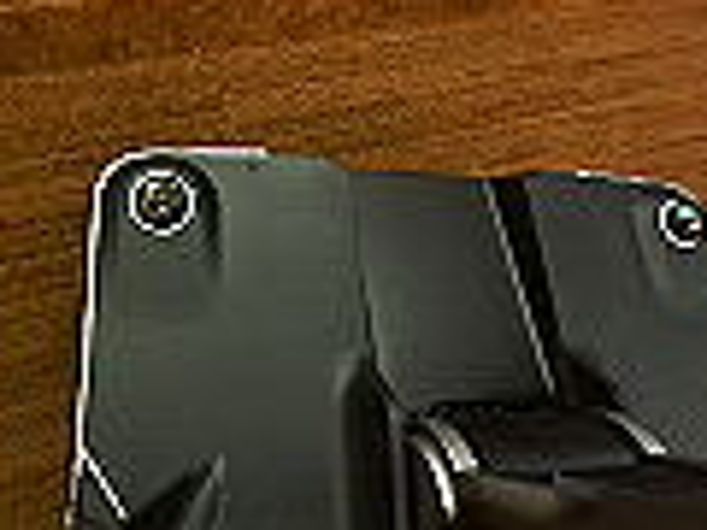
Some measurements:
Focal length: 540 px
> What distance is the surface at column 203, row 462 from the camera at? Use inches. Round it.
15 in
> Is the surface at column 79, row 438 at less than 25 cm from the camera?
no
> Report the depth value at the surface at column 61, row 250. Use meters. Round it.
0.63 m
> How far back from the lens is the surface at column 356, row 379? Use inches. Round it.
17 in
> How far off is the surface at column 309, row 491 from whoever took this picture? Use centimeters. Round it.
39 cm
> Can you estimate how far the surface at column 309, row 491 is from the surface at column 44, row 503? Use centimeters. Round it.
39 cm
